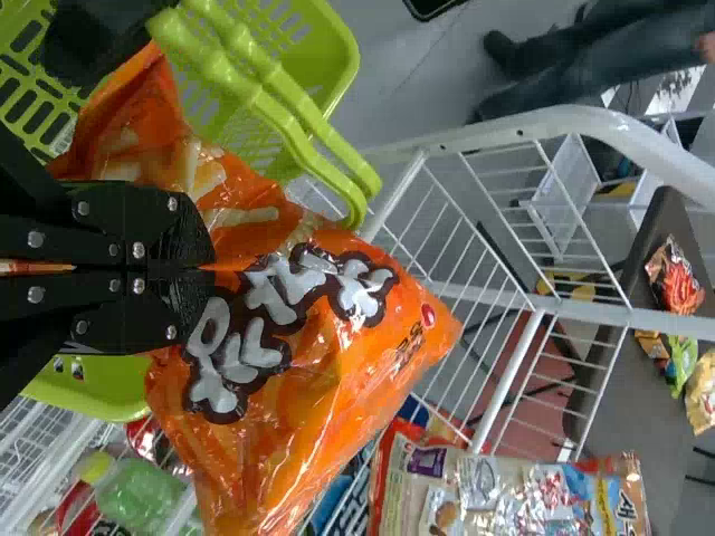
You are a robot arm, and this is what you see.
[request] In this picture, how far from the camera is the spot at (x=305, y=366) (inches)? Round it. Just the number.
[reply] 5
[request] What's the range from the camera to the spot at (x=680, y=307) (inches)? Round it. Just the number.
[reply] 45
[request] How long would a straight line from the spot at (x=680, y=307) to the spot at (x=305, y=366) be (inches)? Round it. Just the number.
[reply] 52
